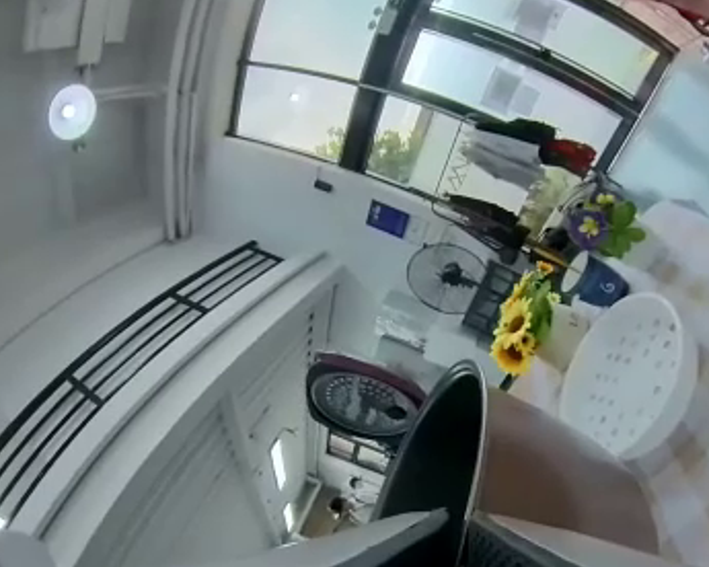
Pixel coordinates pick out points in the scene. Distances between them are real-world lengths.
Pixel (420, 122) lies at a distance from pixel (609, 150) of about 6 feet.
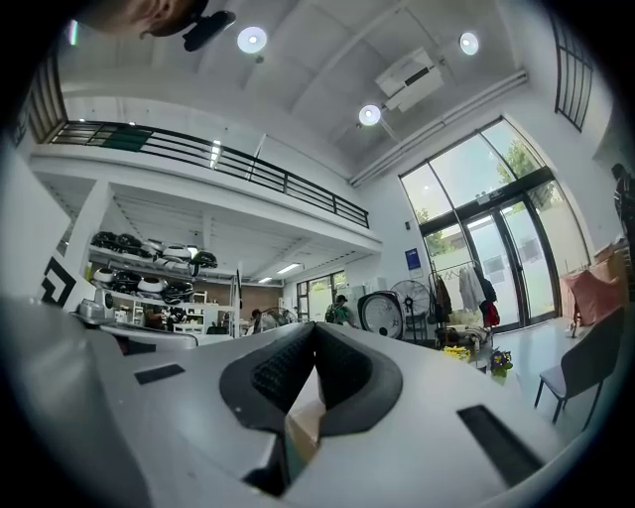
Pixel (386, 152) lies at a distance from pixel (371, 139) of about 3 feet.
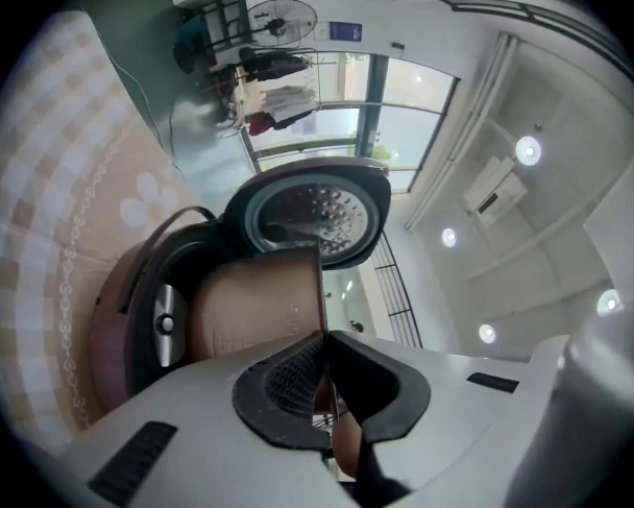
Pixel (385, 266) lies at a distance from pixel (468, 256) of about 9 feet.
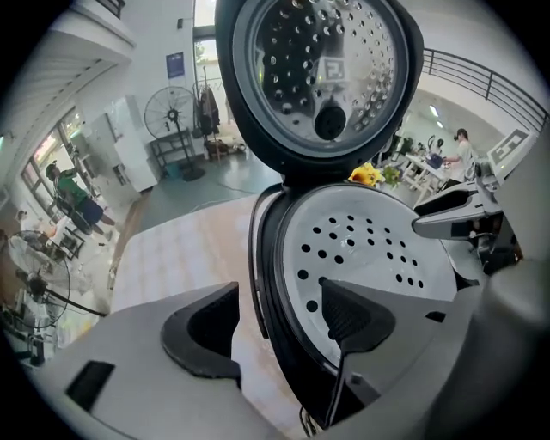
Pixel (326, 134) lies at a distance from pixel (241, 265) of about 1 foot.
